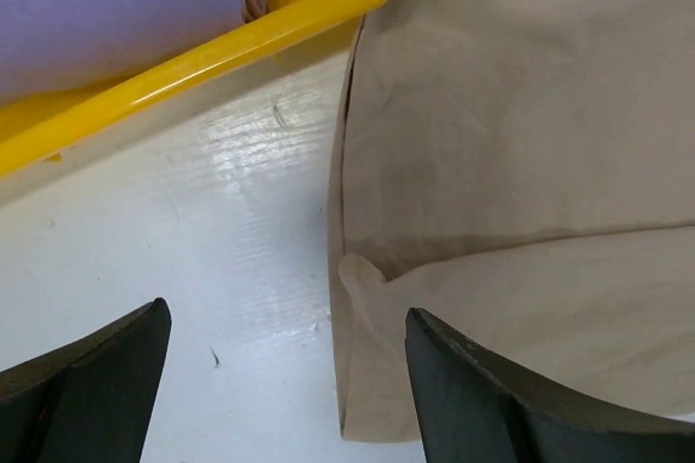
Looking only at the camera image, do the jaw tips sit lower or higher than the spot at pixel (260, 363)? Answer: higher
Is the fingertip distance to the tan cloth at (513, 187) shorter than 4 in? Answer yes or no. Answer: no
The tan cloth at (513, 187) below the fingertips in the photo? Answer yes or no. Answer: no
